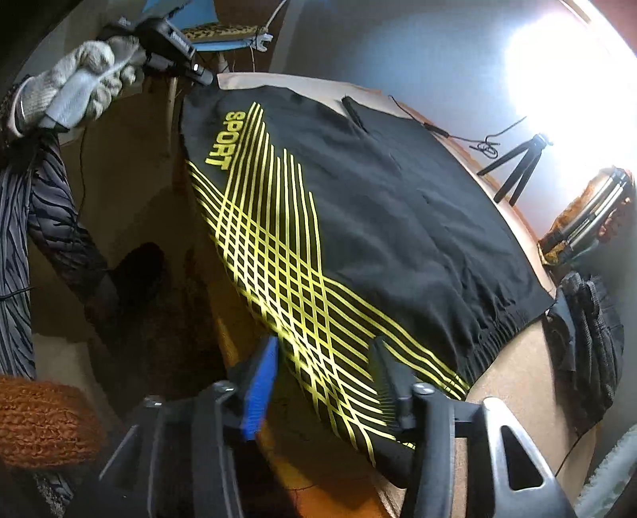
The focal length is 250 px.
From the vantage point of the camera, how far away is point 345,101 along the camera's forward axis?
38.9 centimetres

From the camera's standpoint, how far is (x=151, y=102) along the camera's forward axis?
926 mm

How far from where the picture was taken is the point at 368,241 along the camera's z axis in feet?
0.605

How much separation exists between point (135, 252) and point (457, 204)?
634mm

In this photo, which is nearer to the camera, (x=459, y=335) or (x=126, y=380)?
(x=459, y=335)

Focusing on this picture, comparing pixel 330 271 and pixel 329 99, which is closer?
pixel 330 271

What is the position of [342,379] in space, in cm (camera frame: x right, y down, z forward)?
(1.2, 5.6, 12.5)

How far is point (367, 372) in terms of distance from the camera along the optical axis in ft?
0.432

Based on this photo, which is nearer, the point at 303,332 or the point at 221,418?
the point at 221,418

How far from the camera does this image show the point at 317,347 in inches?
5.21

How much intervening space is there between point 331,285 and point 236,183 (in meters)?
0.117

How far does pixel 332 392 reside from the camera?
115 millimetres

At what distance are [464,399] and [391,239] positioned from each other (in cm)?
13.9

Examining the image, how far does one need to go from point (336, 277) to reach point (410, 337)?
6.3 cm

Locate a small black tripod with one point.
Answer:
(518,167)

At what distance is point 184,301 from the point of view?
48.7cm

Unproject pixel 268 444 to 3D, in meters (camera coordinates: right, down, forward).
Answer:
(-0.026, 0.086, 0.102)

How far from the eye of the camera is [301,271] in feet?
0.517
